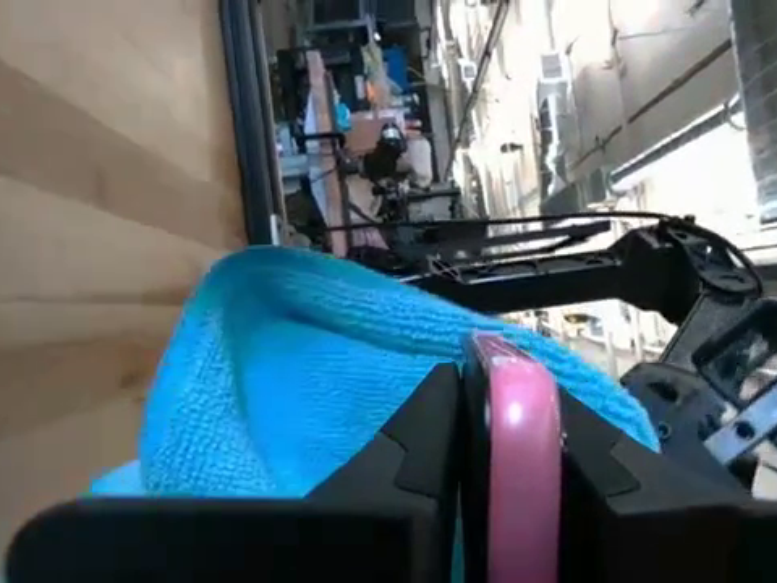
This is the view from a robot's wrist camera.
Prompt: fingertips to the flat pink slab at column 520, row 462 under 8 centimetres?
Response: Yes

